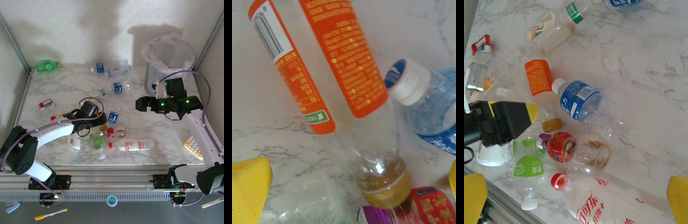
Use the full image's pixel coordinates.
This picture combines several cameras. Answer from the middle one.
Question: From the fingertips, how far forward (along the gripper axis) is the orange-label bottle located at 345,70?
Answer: To be level with the orange-label bottle located at 345,70, the gripper must still advance 2.4 cm.

